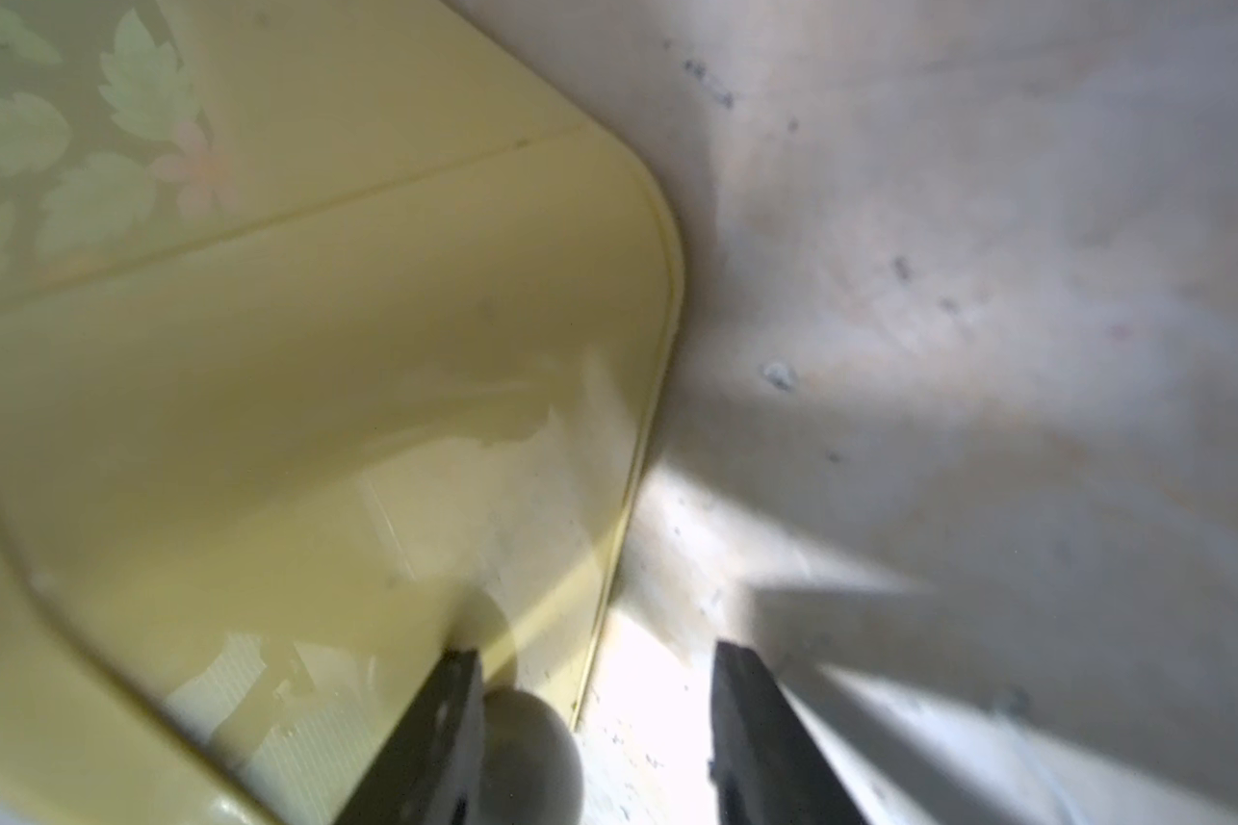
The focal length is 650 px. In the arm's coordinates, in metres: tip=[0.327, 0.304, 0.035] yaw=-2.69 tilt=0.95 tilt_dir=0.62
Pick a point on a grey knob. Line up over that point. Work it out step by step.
Grey knob: at (529, 774)
Going straight down, the gripper lands at: (697, 595)
Error right in the picture ≈ 0.000 m
Error up in the picture ≈ -0.013 m
Picture right, in the arm's axes = (cos(yaw), sin(yaw)) = (cos(-2.69), sin(-2.69)) = (-0.900, -0.436)
Picture up, in the arm's axes = (-sin(yaw), cos(yaw)) = (0.436, -0.900)
Move = error right * picture right + error up * picture up = 0.000 * (-0.900, -0.436) + (-0.013) * (0.436, -0.900) = (-0.006, 0.012) m
New position = tip + move = (0.327, 0.304) + (-0.006, 0.012) = (0.321, 0.316) m
Length of the move = sqrt((-0.006)^2 + 0.012^2) = 0.013 m
Lined up before the move (within 0.02 m)? 0.013 < 0.02, so yes
